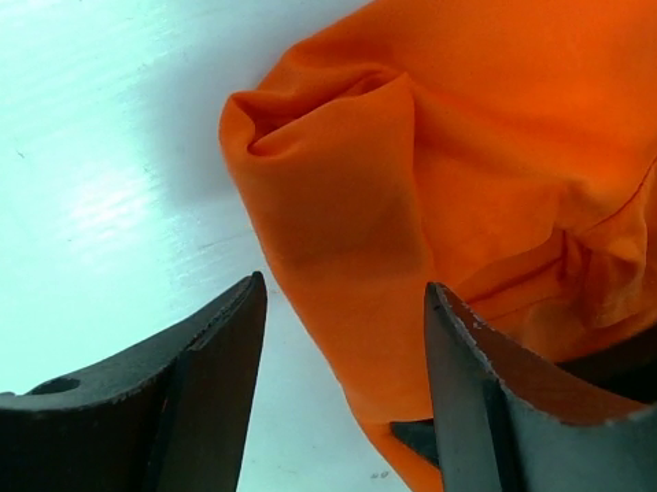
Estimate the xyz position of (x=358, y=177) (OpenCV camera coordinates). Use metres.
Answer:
(0.009, -0.021, 0.160)

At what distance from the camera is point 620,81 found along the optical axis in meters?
0.190

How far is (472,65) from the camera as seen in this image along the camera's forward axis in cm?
17.6

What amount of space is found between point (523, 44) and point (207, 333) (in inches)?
5.61

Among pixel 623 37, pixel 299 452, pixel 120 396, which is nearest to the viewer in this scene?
pixel 120 396

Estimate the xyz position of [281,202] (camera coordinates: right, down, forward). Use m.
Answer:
(-0.014, -0.013, 0.160)

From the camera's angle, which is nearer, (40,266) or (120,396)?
(120,396)

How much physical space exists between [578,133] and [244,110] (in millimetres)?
123

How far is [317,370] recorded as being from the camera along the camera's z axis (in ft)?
0.758

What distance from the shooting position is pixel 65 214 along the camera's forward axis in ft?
0.580

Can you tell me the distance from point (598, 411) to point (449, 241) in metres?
0.145

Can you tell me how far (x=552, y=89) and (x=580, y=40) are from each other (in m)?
0.019

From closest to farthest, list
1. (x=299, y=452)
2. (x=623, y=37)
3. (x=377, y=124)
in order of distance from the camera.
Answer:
1. (x=377, y=124)
2. (x=623, y=37)
3. (x=299, y=452)

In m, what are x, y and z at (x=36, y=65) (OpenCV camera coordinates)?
(-0.082, -0.051, 0.154)

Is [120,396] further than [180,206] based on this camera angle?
No

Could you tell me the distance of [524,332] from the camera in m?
0.234

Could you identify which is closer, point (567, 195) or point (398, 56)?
point (398, 56)

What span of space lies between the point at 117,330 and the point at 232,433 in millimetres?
99

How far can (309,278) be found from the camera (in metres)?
0.174

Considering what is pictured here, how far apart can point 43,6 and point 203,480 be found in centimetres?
13.0

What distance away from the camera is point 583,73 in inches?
7.30

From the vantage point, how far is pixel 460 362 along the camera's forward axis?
0.097 m

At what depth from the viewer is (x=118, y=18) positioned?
152mm
